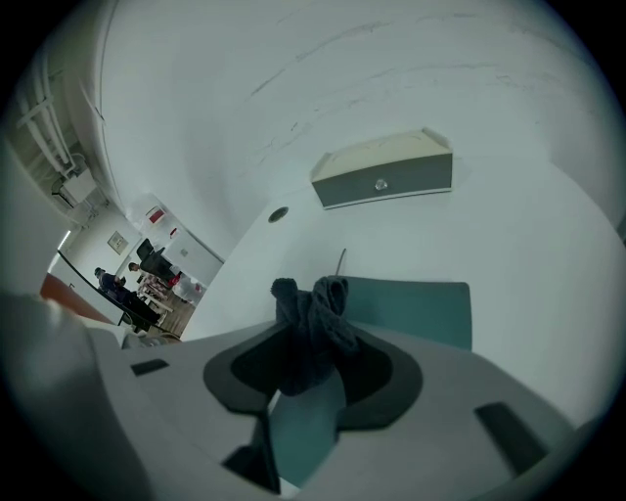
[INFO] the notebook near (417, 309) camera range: 4.3 inches.
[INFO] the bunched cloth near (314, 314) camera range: 3.6 inches.
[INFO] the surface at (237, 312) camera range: 8.4 inches.
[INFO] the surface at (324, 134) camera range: 11.1 inches.
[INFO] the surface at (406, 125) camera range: 8.4 inches.
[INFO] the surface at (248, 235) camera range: 15.2 inches.
